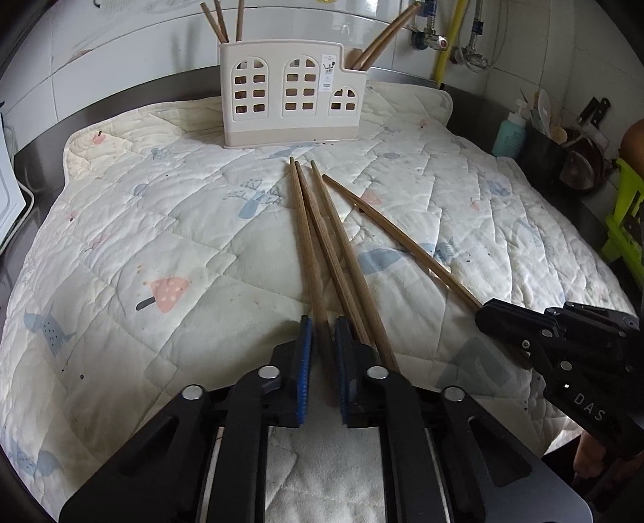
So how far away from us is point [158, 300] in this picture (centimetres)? The depth is 12.7 cm.
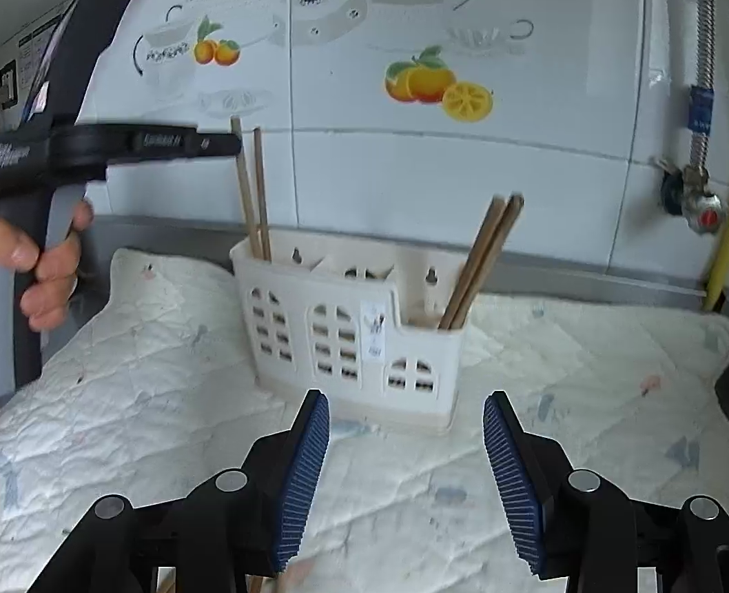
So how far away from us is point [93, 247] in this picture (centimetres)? The depth is 59.1 cm.
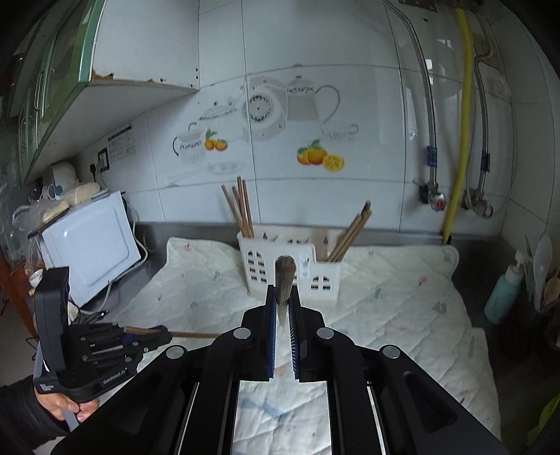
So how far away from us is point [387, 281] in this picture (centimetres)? The depth is 44.0 cm.
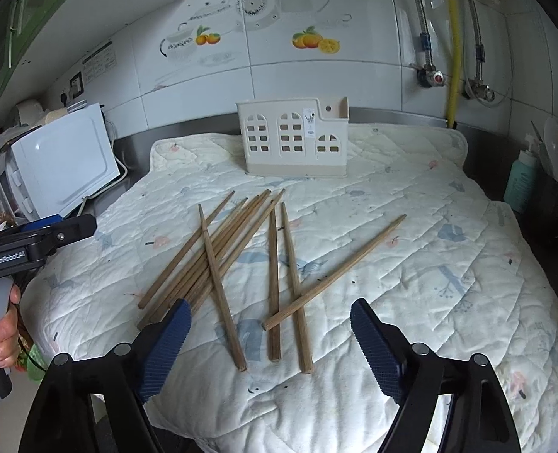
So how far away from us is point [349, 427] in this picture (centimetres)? The depth is 10.5 cm.
